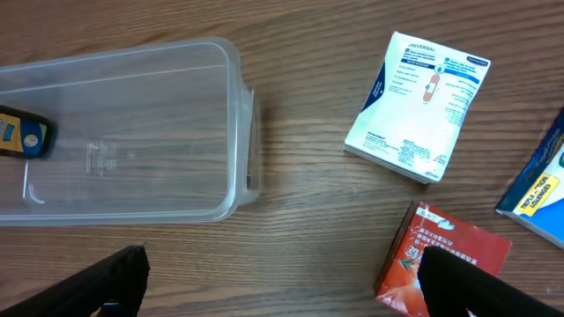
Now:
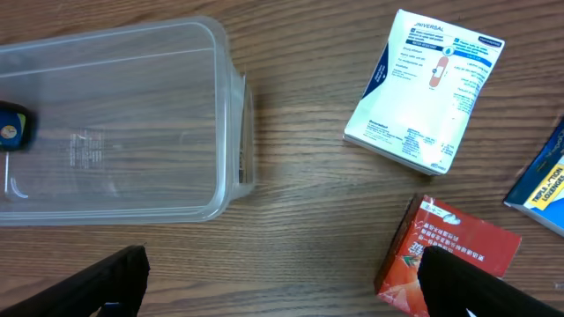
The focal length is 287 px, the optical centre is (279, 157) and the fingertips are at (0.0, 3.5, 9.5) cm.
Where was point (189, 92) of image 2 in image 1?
[201, 106]
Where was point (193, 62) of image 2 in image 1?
[206, 78]
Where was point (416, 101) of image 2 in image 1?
[412, 114]
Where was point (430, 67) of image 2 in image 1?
[423, 83]
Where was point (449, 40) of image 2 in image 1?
[440, 60]
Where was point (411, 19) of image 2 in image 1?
[406, 40]
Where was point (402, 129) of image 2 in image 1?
[398, 140]
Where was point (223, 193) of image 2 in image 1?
[233, 196]
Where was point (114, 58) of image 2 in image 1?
[133, 73]
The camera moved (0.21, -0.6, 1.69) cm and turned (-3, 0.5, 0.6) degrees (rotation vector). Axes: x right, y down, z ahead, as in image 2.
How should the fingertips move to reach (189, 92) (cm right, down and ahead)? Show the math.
Match in image 1: (201, 106)
Lens distortion: small
Corrected for the turn = (201, 106) rotated by (3, -0.5, -0.6) degrees = (197, 91)
Parallax in x = 197 - 189 = 8 px, too small to triangulate
Depth by eye: about 29.1 cm
Right of the camera = (x - centre x) * depth / focal length = (189 - 279) * 29.1 / 287 = -9.1 cm
Down from the camera = (y - centre y) * depth / focal length = (92 - 157) * 29.1 / 287 = -6.6 cm
From the fingertips = (right, down, depth) - fingertips = (-9.1, -6.6, 29.1) - (0.0, 3.5, 9.5) = (-9.1, -10.1, 19.6) cm
Is that point where the fingertips would close? no
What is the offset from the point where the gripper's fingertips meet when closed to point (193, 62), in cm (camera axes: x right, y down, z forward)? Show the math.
Match in image 1: (206, 78)
Lens distortion: small
Corrected for the turn = (206, 78) rotated by (3, -0.5, -0.6) degrees = (201, 62)
Parallax in x = 201 - 193 = 8 px, too small to triangulate
Depth by eye: about 24.6 cm
Right of the camera = (x - centre x) * depth / focal length = (193 - 279) * 24.6 / 287 = -7.4 cm
Down from the camera = (y - centre y) * depth / focal length = (62 - 157) * 24.6 / 287 = -8.1 cm
From the fingertips = (right, down, depth) - fingertips = (-7.4, -8.1, 24.6) - (0.0, 3.5, 9.5) = (-7.4, -11.6, 15.1) cm
Is that point where the fingertips would close? no
